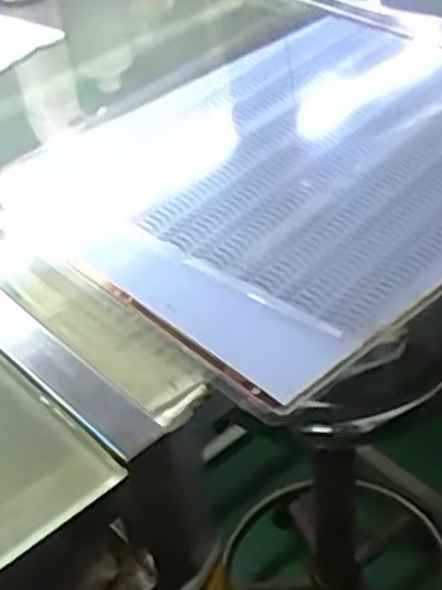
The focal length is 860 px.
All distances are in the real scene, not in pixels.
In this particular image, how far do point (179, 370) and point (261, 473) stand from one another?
2.870 feet

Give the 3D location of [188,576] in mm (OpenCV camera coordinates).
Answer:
(-22, 192, 578)

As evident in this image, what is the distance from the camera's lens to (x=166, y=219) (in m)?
0.64

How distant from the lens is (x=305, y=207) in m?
0.63

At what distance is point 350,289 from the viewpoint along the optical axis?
55.8 centimetres

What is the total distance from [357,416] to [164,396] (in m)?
0.30

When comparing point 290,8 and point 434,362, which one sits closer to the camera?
point 434,362

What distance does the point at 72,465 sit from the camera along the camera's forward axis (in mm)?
479

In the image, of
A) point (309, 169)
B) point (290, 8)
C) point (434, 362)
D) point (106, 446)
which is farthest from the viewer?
point (290, 8)

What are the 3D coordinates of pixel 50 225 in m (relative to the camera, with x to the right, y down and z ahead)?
(-0.204, -0.082, 1.051)

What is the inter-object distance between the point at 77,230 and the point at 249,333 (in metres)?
0.35

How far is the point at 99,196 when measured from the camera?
112.3 centimetres

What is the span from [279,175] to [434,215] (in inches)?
4.90

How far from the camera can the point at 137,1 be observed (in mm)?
1148

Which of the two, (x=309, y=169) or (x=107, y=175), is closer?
(x=309, y=169)

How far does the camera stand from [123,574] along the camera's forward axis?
0.56m

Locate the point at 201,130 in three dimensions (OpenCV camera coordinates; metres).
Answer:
(-0.028, -0.233, 1.251)

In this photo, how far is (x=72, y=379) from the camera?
1.697 feet

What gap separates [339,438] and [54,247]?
0.47m

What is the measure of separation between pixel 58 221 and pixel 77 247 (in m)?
0.05

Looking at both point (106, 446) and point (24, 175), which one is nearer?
point (106, 446)

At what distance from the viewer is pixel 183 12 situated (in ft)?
3.44

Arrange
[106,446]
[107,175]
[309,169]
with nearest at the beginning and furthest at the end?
[106,446] → [309,169] → [107,175]
